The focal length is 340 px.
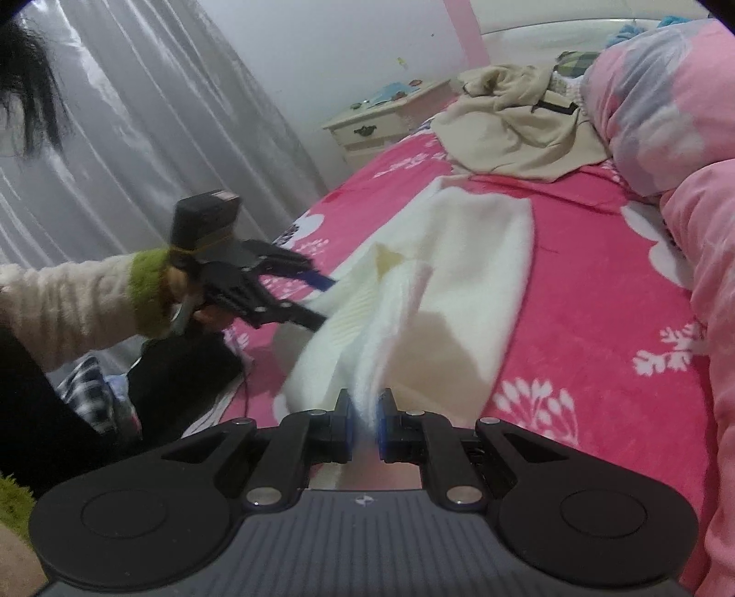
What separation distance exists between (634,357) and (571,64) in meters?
1.037

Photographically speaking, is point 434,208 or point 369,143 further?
point 369,143

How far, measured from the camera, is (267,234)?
63.16 inches

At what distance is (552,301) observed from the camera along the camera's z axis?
0.334 meters

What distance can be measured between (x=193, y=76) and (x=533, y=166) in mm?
1474

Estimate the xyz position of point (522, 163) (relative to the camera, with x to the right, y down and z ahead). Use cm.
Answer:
(28.3, -26.1, 52.6)

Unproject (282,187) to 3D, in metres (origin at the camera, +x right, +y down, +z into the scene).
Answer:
(-0.394, -0.591, 1.558)

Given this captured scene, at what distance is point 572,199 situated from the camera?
1.390ft

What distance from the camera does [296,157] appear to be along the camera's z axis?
1578 millimetres

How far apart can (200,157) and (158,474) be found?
1.569m

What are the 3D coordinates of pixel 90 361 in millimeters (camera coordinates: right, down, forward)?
(-550, 106, 522)

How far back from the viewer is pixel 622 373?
23.8cm

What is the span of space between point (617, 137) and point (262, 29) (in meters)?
1.664

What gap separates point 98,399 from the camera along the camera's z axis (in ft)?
1.485

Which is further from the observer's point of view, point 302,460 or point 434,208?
point 434,208

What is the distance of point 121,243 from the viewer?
3.802 feet

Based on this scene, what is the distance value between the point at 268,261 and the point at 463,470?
31.7cm

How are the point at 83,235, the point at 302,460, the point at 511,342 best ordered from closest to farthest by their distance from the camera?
1. the point at 302,460
2. the point at 511,342
3. the point at 83,235

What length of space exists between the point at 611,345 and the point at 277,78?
178.1 cm

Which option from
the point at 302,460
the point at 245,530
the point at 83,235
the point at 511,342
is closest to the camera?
the point at 245,530

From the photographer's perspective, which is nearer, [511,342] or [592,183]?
[511,342]

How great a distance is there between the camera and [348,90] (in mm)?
1526

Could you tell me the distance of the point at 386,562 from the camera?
4.0 centimetres
